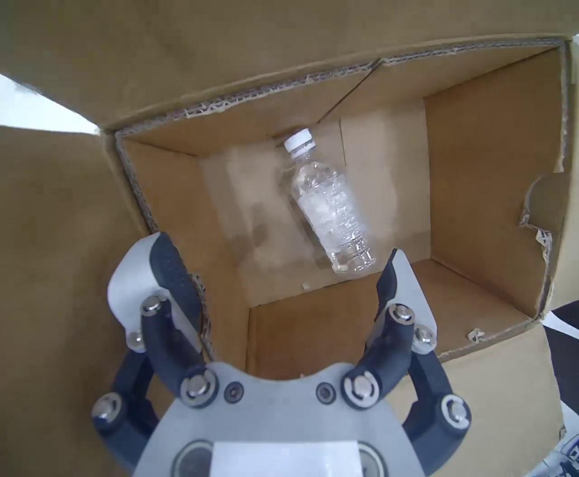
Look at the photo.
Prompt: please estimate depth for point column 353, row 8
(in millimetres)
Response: The camera is 77 mm from point column 353, row 8.

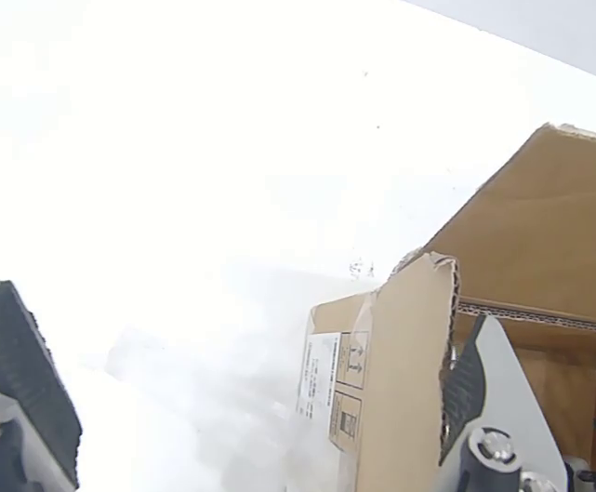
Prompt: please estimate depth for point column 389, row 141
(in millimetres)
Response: The camera is 450 mm from point column 389, row 141.

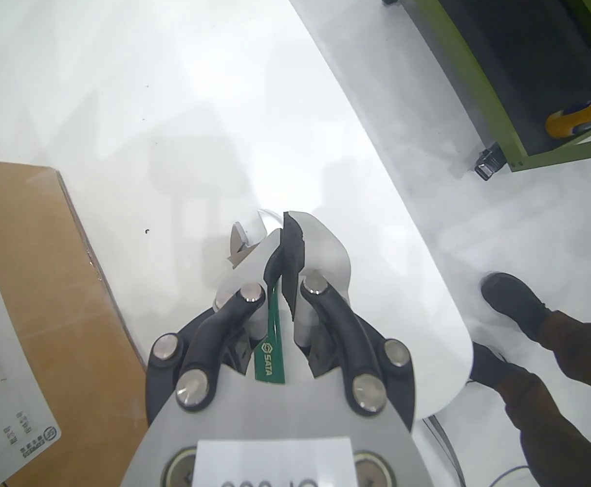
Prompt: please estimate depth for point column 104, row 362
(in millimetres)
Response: The camera is 165 mm from point column 104, row 362.

